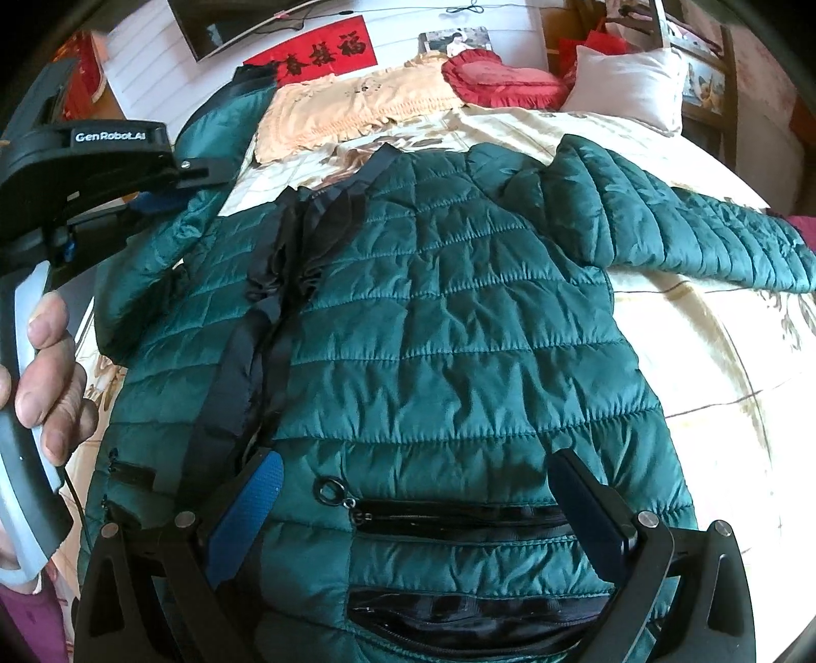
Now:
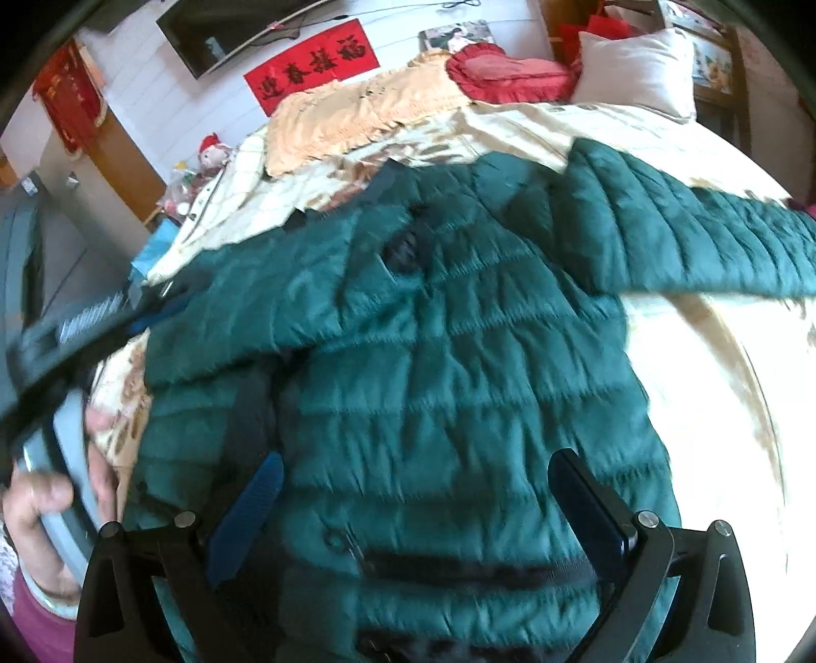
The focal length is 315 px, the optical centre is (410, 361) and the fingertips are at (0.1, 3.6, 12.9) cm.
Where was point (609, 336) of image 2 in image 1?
[598, 300]
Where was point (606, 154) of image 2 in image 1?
[595, 149]
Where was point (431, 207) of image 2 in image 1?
[426, 186]
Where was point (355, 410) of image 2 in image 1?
[350, 359]
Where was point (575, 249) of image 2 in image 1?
[565, 224]
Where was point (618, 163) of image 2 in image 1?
[606, 157]
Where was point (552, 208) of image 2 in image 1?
[544, 189]
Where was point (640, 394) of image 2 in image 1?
[630, 351]
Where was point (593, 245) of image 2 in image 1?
[583, 221]
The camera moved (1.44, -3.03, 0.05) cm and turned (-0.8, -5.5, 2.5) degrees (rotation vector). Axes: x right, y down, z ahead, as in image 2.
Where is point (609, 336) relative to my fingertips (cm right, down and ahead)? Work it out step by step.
In image 1: (598, 300)
Lens distortion: too large to triangulate
Estimated depth ~ 14.9 cm
Right of the camera ~ 11.0 cm
Down from the camera ~ -1.4 cm
From the fingertips = (right, down, depth) - fingertips = (11.0, -1.4, 14.9) - (0.1, 3.6, 12.9) = (10.9, -5.0, 2.0) cm
Between the fingers? no
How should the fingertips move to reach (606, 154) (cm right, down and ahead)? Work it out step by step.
In image 1: (595, 149)
Lens distortion: too large to triangulate
Estimated depth ~ 17.4 cm
Right of the camera ~ 15.7 cm
Down from the camera ~ -16.6 cm
From the fingertips = (right, down, depth) - fingertips = (15.7, -16.6, 17.4) - (0.1, 3.6, 12.9) = (15.6, -20.2, 4.5) cm
Between the fingers? no
